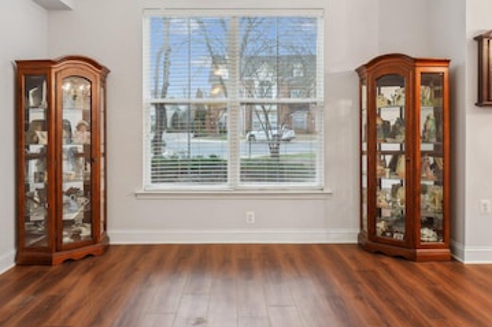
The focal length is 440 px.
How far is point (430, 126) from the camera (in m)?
4.07
